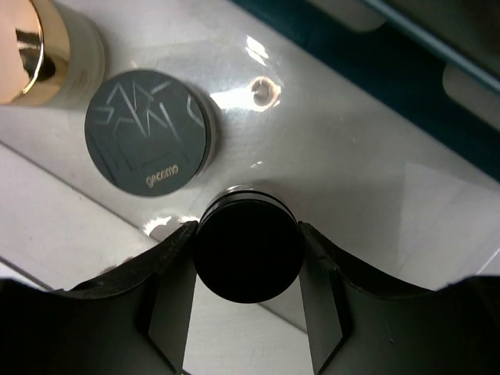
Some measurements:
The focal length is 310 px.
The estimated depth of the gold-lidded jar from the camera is 5 inches.
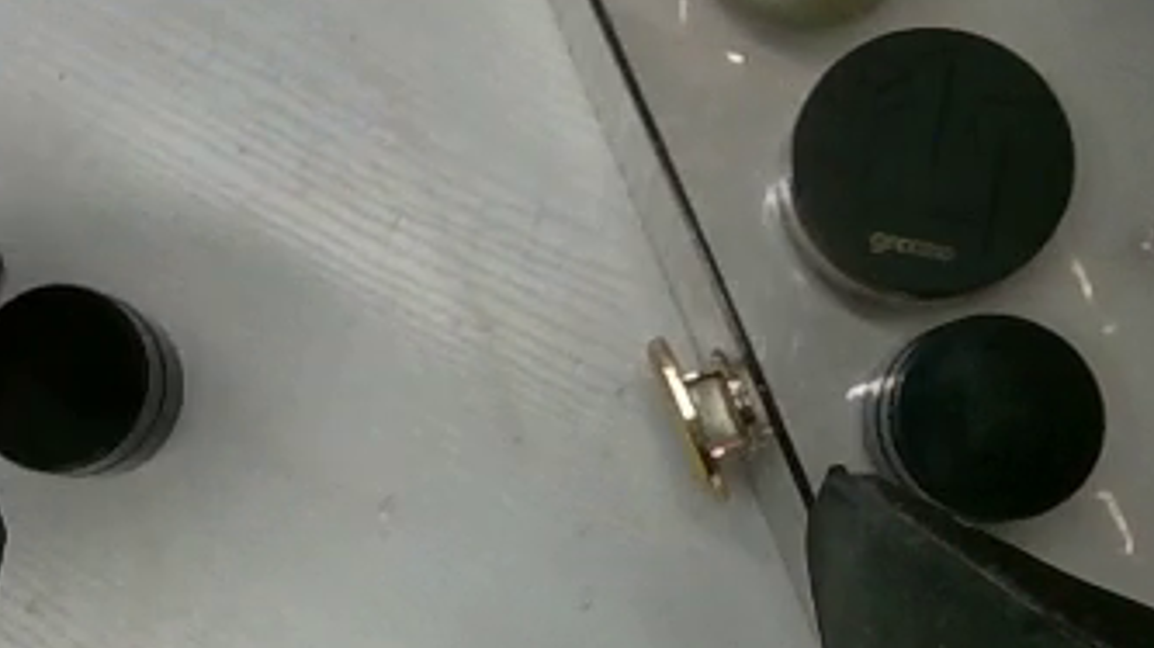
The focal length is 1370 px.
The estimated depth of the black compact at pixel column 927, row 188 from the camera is 12 inches.
